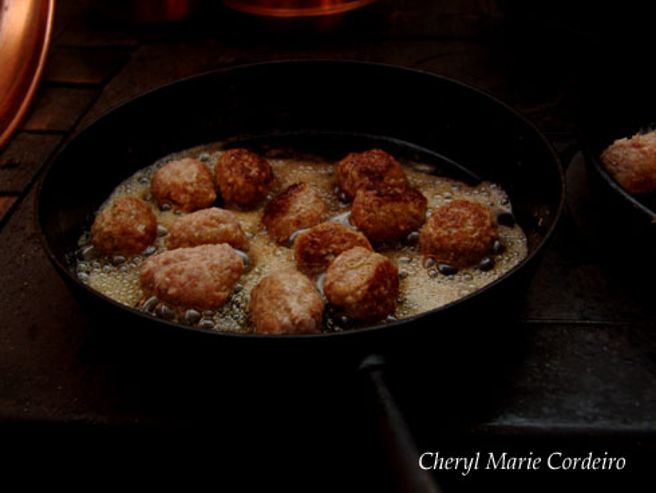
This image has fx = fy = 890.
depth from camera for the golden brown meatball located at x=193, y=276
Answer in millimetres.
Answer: 509 millimetres
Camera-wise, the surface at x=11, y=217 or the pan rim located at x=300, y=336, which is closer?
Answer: The pan rim located at x=300, y=336
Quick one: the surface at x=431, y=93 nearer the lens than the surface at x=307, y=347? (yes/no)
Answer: No
